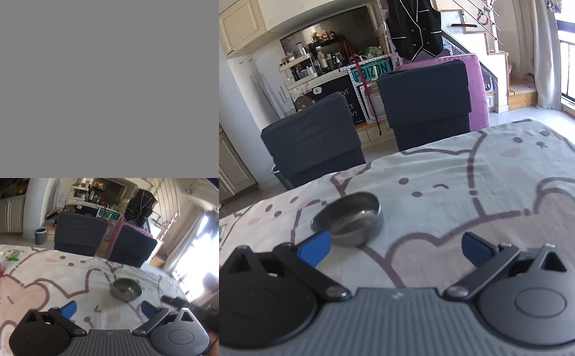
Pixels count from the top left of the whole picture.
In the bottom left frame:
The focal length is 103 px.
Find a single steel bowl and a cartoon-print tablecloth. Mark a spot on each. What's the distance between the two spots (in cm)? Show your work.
Single steel bowl: pixel (125, 289), depth ~ 38.3 cm
Cartoon-print tablecloth: pixel (48, 282), depth ~ 28.9 cm
Gap in the image plane ~ 26.1 cm
Depth gap = 38.3 - 28.9 = 9.4 cm
Straight-line distance = sqrt(gap in the image plane**2 + depth gap**2) = sqrt(26.1**2 + 9.4**2) = 27.7 cm
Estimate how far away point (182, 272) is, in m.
2.366
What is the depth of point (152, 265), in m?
2.540
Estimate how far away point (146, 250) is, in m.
0.953
